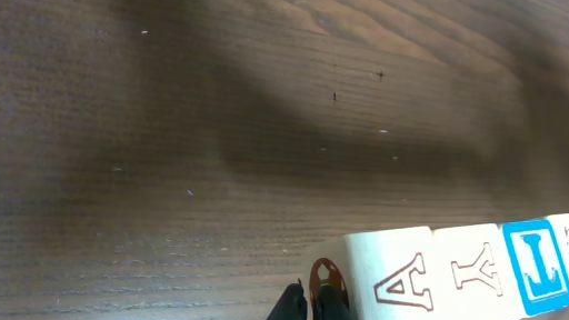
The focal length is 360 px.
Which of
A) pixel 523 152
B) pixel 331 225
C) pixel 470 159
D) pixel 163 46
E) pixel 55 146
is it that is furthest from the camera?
pixel 523 152

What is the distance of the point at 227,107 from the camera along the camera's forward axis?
18.3 centimetres

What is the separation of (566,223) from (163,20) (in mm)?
193

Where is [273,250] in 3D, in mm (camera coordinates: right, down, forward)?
(-5, 46, 183)

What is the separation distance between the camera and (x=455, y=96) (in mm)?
249

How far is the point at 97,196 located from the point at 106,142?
0.075ft

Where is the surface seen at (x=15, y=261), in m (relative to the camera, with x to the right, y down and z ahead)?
(-0.102, 0.039, 0.142)

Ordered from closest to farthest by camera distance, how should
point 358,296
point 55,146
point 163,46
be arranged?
point 358,296, point 55,146, point 163,46

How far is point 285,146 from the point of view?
0.192 m

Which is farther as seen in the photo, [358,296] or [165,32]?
[165,32]

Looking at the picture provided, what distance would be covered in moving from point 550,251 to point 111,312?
0.567 feet

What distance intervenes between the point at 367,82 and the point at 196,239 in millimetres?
134

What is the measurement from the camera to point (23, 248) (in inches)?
5.67

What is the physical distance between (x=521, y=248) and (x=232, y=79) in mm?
146

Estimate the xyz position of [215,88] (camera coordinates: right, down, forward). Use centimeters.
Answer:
(-3.3, -3.5, 18.1)

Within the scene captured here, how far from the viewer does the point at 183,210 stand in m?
0.169

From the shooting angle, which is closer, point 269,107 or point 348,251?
point 348,251

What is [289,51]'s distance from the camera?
0.657 ft

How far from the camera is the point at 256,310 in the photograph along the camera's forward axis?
17.6 cm

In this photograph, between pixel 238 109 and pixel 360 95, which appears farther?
pixel 360 95

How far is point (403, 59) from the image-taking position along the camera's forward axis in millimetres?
233

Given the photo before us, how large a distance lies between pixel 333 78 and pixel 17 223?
0.163m

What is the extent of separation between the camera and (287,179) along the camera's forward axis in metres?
0.190
